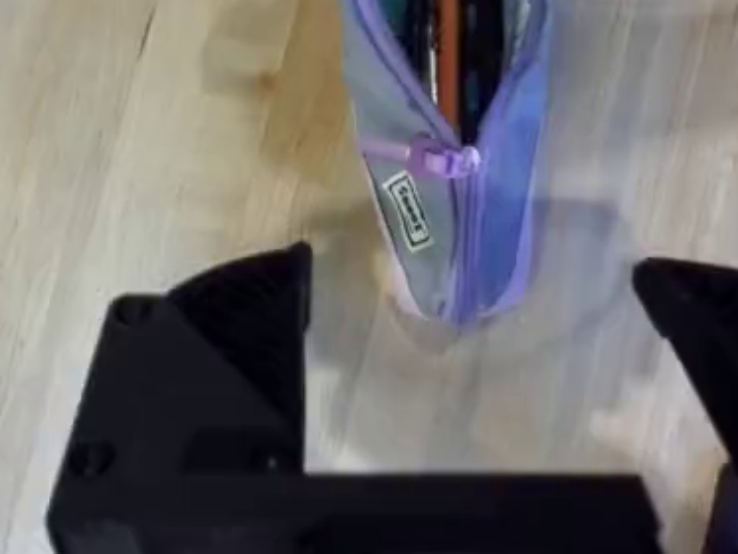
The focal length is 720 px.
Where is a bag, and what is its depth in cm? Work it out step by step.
Pixel: (452, 188)
Edge pixels: (354, 109), (546, 97)
Apparent size = √((546 − 354)² + (109 − 97)²) = 192 px
True size ≈ 9.2 cm
Distance from the camera = focal length × true size ÷ apparent size = 720 × 9.2 ÷ 192 = 34.5 cm
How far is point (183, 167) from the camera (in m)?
0.44
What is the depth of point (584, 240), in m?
0.40
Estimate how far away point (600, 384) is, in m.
0.39
